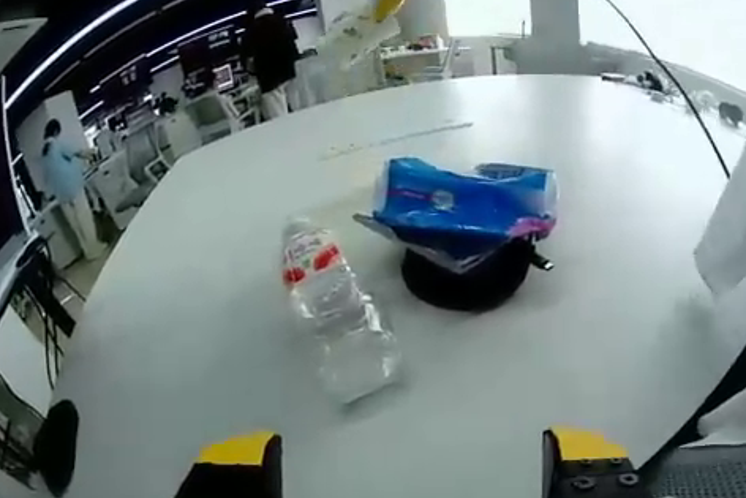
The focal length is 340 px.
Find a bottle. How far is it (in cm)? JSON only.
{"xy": [361, 359], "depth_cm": 19.8}
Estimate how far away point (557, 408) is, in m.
0.179
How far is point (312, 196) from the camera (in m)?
0.421
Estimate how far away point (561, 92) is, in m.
0.810
